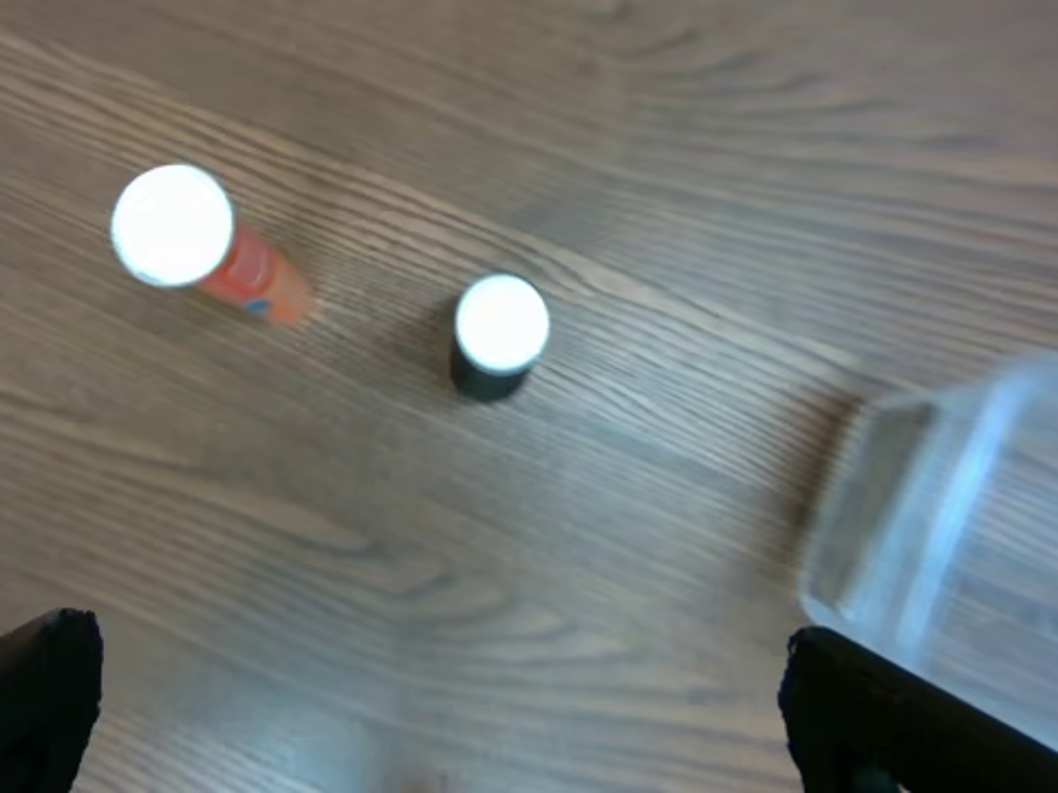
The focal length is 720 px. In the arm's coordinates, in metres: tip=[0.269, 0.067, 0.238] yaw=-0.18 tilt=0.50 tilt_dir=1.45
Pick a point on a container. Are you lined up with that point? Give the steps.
Container: pixel (973, 558)
Going straight down, the gripper lands at: (453, 495)
Error right in the picture: about 0.240 m
Error up in the picture: about -0.028 m
Picture right, in the arm's axes = (cos(yaw), sin(yaw)) = (cos(-0.18), sin(-0.18)) = (0.984, -0.179)
Picture up, in the arm's axes = (-sin(yaw), cos(yaw)) = (0.179, 0.984)
Move = error right * picture right + error up * picture up = 0.240 * (0.984, -0.179) + (-0.028) * (0.179, 0.984) = (0.231, -0.071) m
Target = tip + move = (0.269, 0.067) + (0.231, -0.071) = (0.500, -0.004) m
Length of the move = sqrt(0.231^2 + (-0.071)^2) = 0.242 m
Lined up (within 0.02 m)? 0.242 >= 0.02, so no
